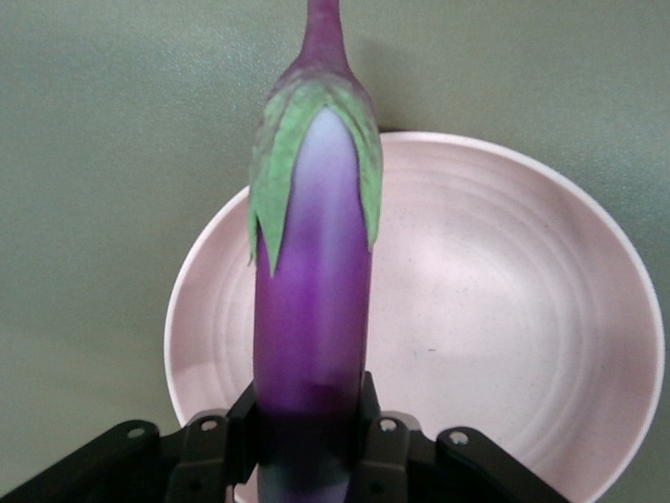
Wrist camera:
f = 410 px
The spot at pixel (123, 481): more than 9 in from the lens or not? no
distance the spot at pixel (278, 144) and the spot at pixel (438, 41) 3.5 in
How far off is the spot at pixel (336, 87) from whoever took this picture? 3.9 in
what depth is the spot at pixel (26, 471) at 9.2 in
